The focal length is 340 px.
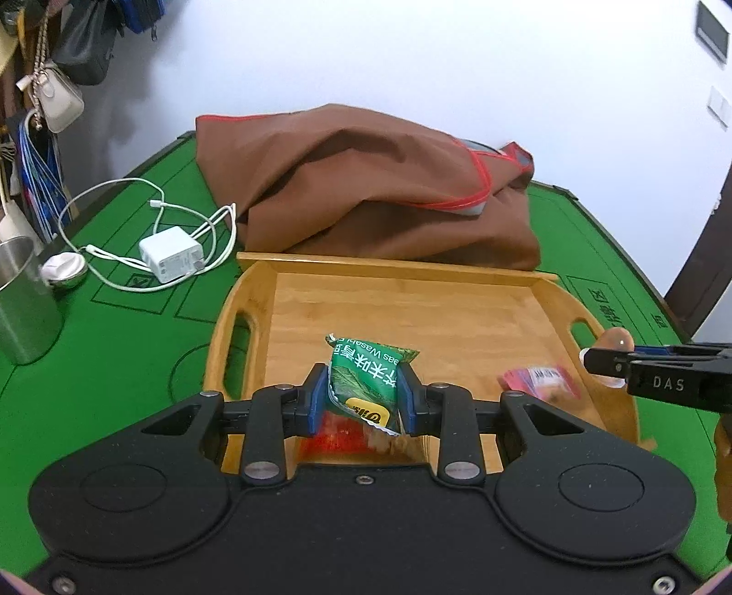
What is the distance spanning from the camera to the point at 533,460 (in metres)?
0.059

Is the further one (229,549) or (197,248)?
(197,248)

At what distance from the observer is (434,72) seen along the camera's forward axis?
2.076 feet

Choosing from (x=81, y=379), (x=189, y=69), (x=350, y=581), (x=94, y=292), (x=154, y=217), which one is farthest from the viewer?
(x=189, y=69)

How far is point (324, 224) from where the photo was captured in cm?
31.7

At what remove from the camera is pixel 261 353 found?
0.839 feet

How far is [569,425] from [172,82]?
922mm

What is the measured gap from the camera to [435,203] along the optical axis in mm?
323

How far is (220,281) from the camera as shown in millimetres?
331

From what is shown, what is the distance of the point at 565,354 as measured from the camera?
0.308 metres

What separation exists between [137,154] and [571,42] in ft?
3.762

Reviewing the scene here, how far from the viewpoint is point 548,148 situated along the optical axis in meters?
0.727

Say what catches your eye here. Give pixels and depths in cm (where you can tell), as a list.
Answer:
- wooden tray [412, 297]: 33.9 cm
- small round tin [64, 270]
- green wasabi-pea snack packet [367, 380]: 14.2 cm
- pink packet [540, 380]: 24.8 cm
- steel cup [23, 301]
- green table [114, 343]: 24.6 cm

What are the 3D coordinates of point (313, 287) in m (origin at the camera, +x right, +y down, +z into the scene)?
(-0.050, -0.001, 0.329)

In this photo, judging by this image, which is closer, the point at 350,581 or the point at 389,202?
the point at 350,581

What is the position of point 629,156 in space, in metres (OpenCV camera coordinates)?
(0.761, -0.380, 0.705)

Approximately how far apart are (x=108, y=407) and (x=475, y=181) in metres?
0.425

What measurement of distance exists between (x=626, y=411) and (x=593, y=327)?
0.101 meters
